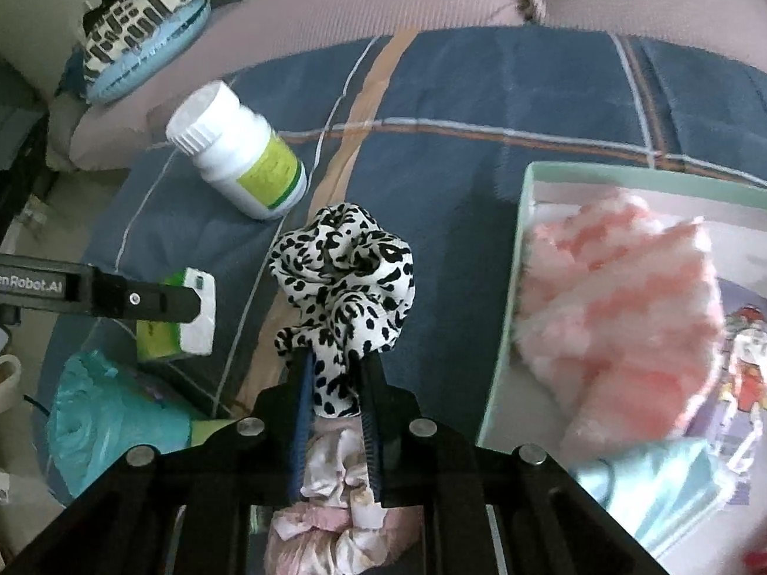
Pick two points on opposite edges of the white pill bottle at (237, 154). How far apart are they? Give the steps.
Real size ≈ 5.7 cm
Opposite edges: (208, 184), (269, 123)
Size in pixels = √((269 − 208)² + (184 − 123)²) = 86 px
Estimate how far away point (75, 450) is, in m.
0.14
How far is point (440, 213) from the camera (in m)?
0.19
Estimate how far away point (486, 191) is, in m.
0.18
